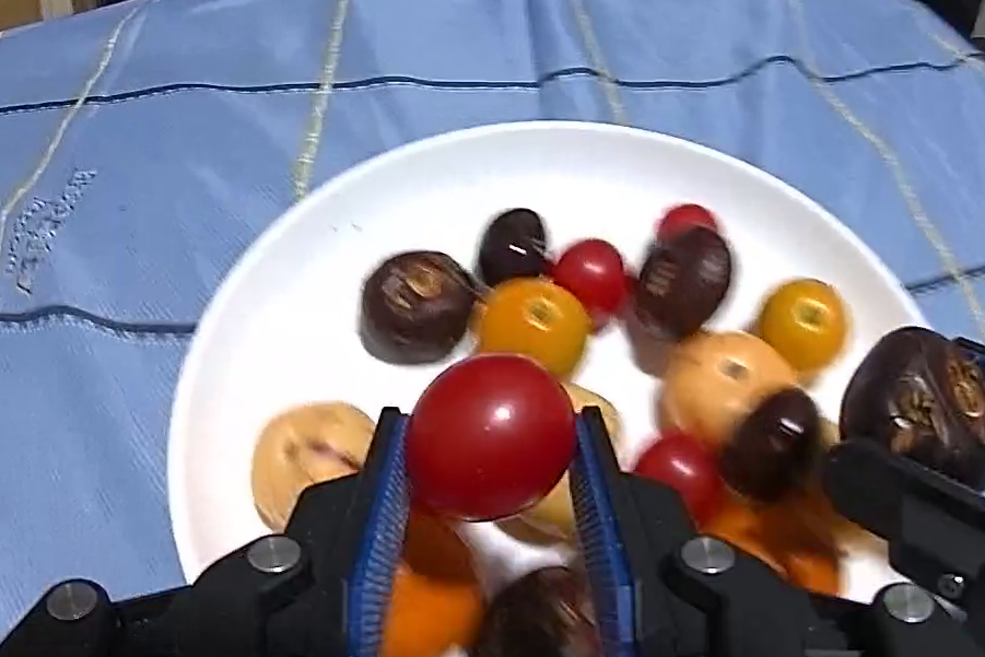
How far is the red cherry tomato at (494, 429) from me, looking through this camera? (Unit: centimeters) A rough figure will do. Just the number. 11
Not the length, the width: how wide is the red cherry tomato at (494, 429)? (Unit: centimeters) A rough figure will do. Just the number. 3
